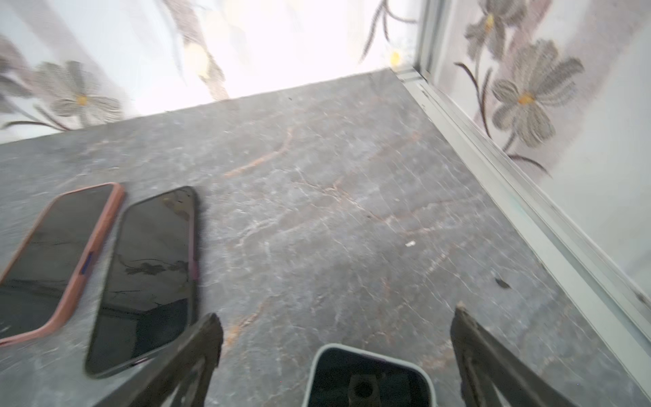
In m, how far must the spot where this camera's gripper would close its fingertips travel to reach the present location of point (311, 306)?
0.09

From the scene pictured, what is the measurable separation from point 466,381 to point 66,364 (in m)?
0.27

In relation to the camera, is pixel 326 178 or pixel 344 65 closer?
pixel 326 178

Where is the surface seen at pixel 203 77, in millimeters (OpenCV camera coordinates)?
(-229, -192, 402)

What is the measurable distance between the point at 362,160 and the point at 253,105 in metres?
0.21

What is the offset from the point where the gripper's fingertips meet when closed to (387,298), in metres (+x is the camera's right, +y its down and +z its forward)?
(0.042, 0.024, 0.082)

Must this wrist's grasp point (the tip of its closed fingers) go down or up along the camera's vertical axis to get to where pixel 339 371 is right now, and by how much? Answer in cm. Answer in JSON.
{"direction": "down", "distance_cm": 5.2}

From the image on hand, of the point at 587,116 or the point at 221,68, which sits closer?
the point at 587,116

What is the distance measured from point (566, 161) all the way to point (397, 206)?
7.58 inches

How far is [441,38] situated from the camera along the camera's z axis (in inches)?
15.67

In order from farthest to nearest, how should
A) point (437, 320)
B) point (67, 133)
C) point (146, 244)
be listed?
1. point (67, 133)
2. point (146, 244)
3. point (437, 320)

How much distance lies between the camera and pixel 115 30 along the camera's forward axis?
1.116 feet

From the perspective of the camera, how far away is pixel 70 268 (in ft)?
0.68

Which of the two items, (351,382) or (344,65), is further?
(344,65)

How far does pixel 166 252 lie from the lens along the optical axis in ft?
0.68

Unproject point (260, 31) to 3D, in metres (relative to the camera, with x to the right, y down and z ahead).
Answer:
(-0.121, -0.251, 0.375)

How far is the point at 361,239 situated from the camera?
0.21 metres

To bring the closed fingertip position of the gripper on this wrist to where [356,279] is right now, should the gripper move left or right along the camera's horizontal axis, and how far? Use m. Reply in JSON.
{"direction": "right", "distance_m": 0.019}

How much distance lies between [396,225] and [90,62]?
0.51 metres

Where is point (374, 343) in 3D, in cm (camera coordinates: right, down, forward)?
(2.8, 9.6, 16.0)

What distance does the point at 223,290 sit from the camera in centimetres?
19.1

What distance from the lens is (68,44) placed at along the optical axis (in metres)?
0.34

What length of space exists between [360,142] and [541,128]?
208mm

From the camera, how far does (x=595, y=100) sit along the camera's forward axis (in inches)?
8.36

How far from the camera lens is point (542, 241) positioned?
19.4 cm

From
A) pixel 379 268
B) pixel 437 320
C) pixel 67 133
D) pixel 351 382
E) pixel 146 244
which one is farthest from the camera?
pixel 67 133

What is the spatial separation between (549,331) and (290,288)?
184 millimetres
